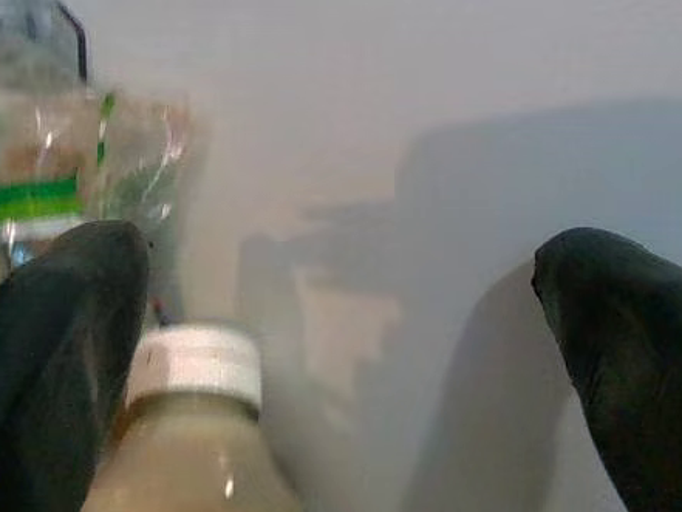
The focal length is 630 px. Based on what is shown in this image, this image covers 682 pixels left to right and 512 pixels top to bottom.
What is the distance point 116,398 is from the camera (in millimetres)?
84

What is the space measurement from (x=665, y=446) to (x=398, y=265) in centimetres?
6.1

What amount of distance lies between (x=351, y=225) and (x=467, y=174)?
1.21 inches

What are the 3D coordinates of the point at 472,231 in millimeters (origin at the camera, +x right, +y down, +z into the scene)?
(23, -5, 113)

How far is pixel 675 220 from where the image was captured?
0.090 m

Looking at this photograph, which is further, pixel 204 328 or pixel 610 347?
pixel 204 328

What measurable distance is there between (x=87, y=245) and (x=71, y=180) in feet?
0.285

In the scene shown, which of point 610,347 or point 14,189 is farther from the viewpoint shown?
point 14,189

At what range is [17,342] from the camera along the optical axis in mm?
61

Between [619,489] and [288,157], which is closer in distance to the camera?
[619,489]

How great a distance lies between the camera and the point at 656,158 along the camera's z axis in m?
0.090

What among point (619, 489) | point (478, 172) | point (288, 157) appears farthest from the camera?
point (288, 157)

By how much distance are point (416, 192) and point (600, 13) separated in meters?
0.043

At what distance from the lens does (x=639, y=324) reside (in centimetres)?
7.9

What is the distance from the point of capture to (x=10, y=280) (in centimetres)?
7.1

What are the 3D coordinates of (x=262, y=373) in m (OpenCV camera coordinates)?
(-0.020, 0.030, 0.163)

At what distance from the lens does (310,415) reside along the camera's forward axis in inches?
6.22

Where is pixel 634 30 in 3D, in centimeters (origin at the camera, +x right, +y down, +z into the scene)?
(4.1, -3.2, 9.0)

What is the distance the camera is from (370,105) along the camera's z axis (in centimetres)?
12.2

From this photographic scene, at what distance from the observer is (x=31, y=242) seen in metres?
0.148

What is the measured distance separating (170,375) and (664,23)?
0.119 metres

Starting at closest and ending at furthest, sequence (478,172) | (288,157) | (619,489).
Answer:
(619,489) < (478,172) < (288,157)
